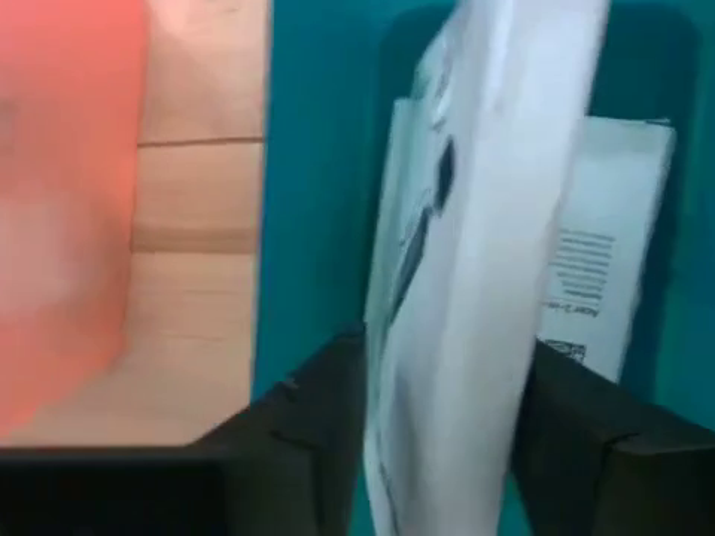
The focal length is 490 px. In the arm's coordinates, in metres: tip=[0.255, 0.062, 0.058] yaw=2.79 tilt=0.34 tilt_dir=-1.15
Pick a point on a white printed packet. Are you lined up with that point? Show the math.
White printed packet: pixel (475, 255)
Going straight down, the gripper lands at: (440, 350)
Gap right in the picture ≈ 0.009 m
Gap up in the picture ≈ 0.024 m
Picture right, in the arm's axes = (cos(yaw), sin(yaw)) = (cos(2.79), sin(2.79)) = (-0.939, 0.344)
Picture up, in the arm's axes = (-sin(yaw), cos(yaw)) = (-0.344, -0.939)
Move = gap right × picture right + gap up × picture up = 0.009 × (-0.939, 0.344) + 0.024 × (-0.344, -0.939) = (-0.017, -0.019) m
New position = tip + move = (0.255, 0.062) + (-0.017, -0.019) = (0.238, 0.043) m
Distance to move = √((-0.017)² + (-0.019)²) = 0.025 m
Lined up (within 0.02 m)? 0.025 ≥ 0.02, so no
